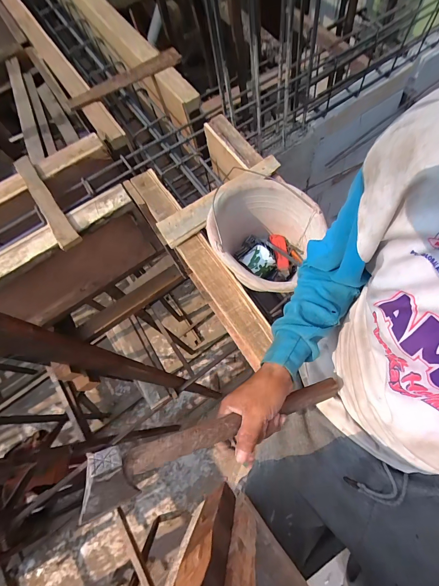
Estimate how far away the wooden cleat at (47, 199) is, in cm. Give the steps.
Opposite edges: (16, 160), (73, 246)
Physical span ≈ 28.2 cm
Apparent span = √((73 - 16)² + (246 - 160)²) = 103 px
Focal length ≈ 300 px
Depth = focal length · physical span / apparent span = 300 · 28.2 / 103 = 82.1 cm
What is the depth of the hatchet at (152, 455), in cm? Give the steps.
Opposite edges: (81, 508), (334, 378)
Physical span ≈ 35.9 cm
Apparent span = √((334 - 81)² + (508 - 378)²) = 284 px
Depth = focal length · physical span / apparent span = 300 · 35.9 / 284 = 37.9 cm
